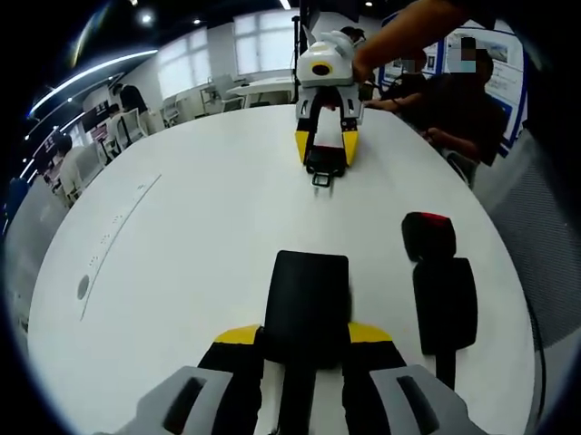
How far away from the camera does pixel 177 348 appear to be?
0.344 ft

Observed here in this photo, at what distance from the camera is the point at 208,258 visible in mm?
160

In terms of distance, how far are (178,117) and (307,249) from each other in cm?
460.2

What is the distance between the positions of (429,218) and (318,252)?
0.349 feet

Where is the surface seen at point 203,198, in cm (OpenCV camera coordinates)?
(-12.2, -4.1, 21.8)

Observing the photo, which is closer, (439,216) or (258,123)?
(439,216)

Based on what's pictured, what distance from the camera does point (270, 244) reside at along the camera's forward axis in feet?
0.554

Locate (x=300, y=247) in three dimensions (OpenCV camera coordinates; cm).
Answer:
(0.0, 1.4, 16.5)

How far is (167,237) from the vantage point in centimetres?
17.8

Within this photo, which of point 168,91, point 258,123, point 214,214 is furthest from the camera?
point 168,91

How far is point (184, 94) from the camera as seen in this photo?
2724mm

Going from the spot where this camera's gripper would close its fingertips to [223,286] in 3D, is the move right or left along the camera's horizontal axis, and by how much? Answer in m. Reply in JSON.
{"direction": "left", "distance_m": 0.066}

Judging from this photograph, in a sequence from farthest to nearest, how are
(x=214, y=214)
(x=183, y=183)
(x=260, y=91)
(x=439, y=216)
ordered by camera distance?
(x=260, y=91), (x=183, y=183), (x=214, y=214), (x=439, y=216)

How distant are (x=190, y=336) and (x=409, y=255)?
196mm

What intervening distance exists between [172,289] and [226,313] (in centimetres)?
6.0

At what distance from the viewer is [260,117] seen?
1.469ft

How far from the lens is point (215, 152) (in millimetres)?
309

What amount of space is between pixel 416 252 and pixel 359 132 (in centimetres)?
30.2

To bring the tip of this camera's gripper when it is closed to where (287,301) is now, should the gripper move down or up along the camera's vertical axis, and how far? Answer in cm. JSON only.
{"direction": "up", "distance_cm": 2.0}

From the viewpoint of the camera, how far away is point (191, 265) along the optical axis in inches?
6.13

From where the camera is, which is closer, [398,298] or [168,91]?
[398,298]

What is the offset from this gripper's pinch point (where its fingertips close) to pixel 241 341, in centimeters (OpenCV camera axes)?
(-3.3, -0.4, -3.5)

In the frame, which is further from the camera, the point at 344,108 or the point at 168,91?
the point at 168,91

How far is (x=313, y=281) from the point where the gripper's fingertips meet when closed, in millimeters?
31

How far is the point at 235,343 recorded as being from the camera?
0.254 ft

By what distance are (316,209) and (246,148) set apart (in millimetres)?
202

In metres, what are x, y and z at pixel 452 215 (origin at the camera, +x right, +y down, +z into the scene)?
(0.191, -0.021, 0.186)
